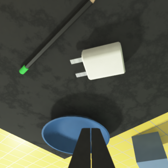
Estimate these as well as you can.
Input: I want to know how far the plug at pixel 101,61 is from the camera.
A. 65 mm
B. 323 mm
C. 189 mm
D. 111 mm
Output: C. 189 mm
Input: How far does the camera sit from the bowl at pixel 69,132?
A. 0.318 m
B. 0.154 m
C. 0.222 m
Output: A. 0.318 m
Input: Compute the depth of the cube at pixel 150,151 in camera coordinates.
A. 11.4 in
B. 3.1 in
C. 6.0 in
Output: A. 11.4 in
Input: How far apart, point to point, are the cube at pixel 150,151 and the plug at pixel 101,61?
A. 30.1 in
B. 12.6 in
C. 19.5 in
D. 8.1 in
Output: D. 8.1 in
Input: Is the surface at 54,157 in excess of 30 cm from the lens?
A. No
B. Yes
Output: B. Yes
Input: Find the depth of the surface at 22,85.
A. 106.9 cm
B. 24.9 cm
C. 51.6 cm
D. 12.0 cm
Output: B. 24.9 cm
